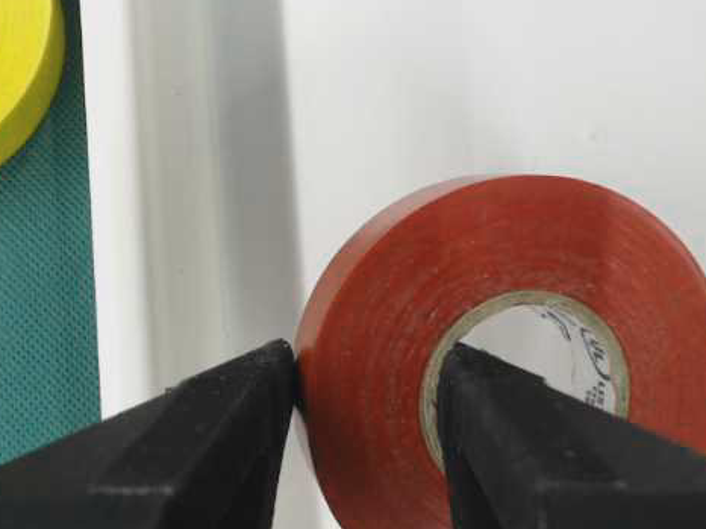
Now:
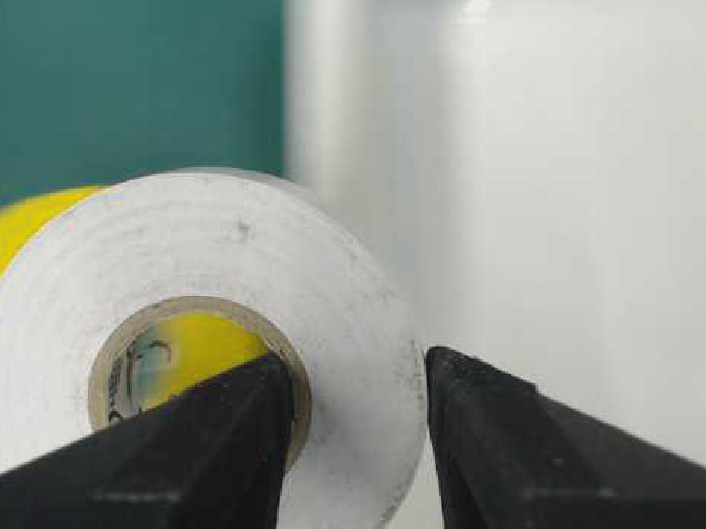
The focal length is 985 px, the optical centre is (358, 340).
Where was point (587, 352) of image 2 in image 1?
[393, 50]
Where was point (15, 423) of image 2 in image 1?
out of view
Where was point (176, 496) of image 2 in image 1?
on the gripper
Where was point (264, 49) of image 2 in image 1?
out of view
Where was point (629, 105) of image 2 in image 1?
out of view
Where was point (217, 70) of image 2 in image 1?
out of view
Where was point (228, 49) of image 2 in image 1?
out of view
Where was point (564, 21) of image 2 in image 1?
out of view
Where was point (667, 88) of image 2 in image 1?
out of view
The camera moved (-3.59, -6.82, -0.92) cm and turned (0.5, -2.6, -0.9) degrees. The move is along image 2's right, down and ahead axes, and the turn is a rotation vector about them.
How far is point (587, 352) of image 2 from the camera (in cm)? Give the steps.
In image 1: (393, 50)
Lens distortion: small
With the camera's turn undone = (393, 50) rotated by (-0.5, 2.6, 0.9) degrees = (442, 59)
Disparity in y = 59 - 352 = -293 px
Pixels from centre = 59 - 340 = -281 px
Depth = (focal length · move down - pixels from centre · move ahead) / disparity = (985 · (-6.82) - (-281) · (-0.92)) / (-293) = (-6717.7 - 258.52) / (-293) = -6976.22 / (-293) = 23.8 cm
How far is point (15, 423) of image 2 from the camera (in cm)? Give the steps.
In image 1: out of view, so can't triangulate
Depth by eye ≈ 15.9 cm
